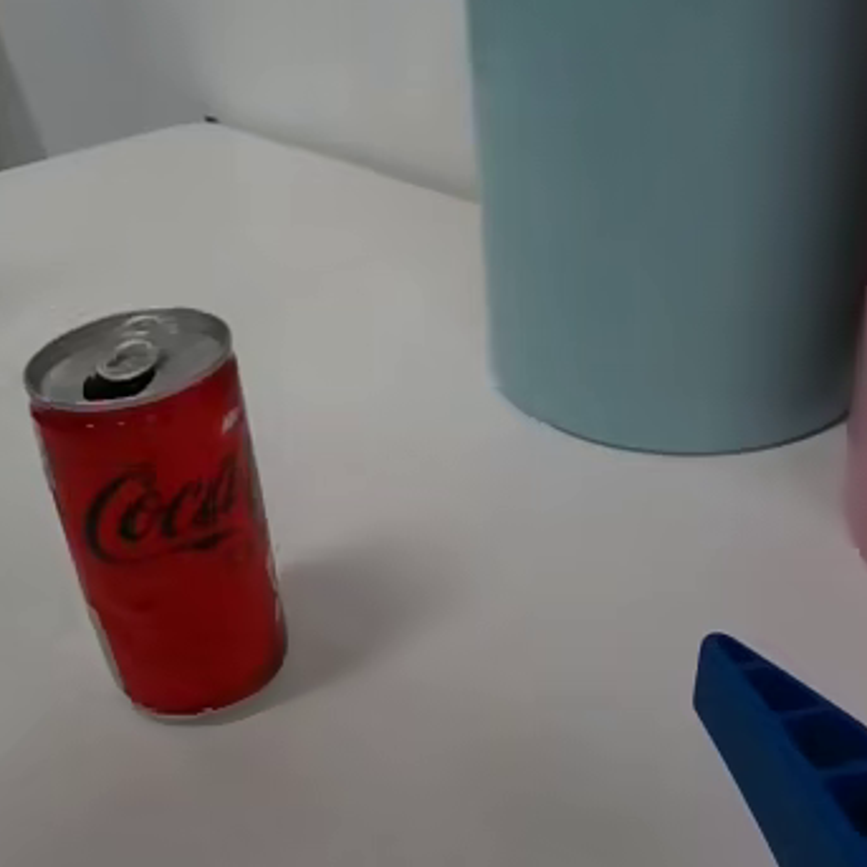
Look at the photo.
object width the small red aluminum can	5 cm
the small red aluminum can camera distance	24 cm
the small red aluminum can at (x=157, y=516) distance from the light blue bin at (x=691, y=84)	20 cm
